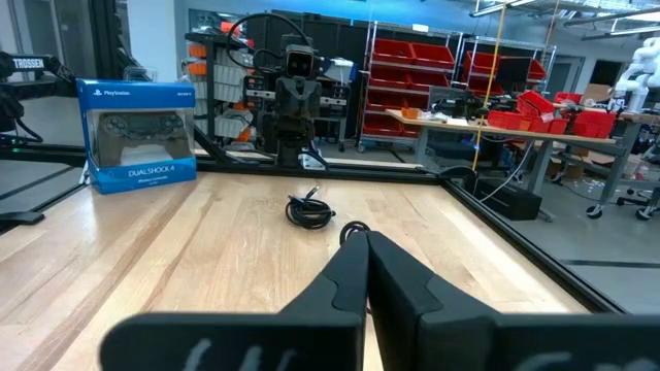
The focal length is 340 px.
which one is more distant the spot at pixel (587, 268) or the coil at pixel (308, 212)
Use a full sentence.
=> From the camera's viewpoint, the farther of the spot at pixel (587, 268) and the coil at pixel (308, 212) is the spot at pixel (587, 268).
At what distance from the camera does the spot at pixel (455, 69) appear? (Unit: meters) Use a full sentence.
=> The distance between the lens and the spot at pixel (455, 69) is 4.064 m.
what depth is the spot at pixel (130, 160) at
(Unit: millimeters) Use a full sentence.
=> The range from the camera to the spot at pixel (130, 160) is 579 mm.
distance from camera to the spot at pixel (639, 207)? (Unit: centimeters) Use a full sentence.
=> The z-distance from the camera to the spot at pixel (639, 207) is 334.3 cm.
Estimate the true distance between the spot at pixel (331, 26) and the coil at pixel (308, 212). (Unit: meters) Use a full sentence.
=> Measured in 3D, the distance from the spot at pixel (331, 26) to the coil at pixel (308, 212) is 3.949 m.
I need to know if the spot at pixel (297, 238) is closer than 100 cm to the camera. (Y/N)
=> Y
